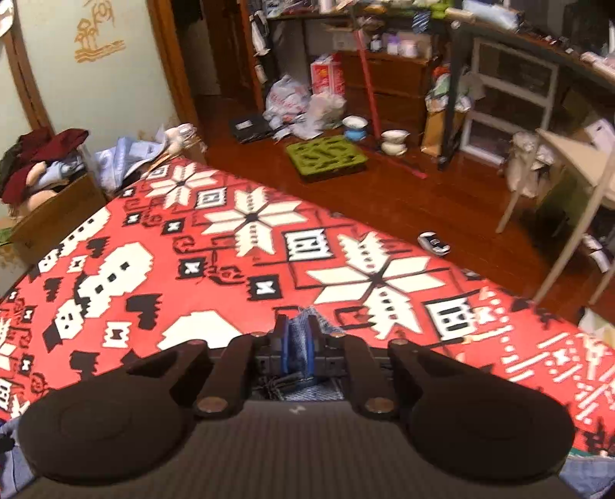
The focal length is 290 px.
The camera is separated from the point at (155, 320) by 19.9cm.
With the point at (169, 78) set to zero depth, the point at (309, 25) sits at 33.9cm.
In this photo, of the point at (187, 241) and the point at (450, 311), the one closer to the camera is the point at (450, 311).
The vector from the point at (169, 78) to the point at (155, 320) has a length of 151.8cm.
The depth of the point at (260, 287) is 21.3cm.
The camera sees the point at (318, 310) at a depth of 19.5cm.
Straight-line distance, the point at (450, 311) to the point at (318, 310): 9.6cm.
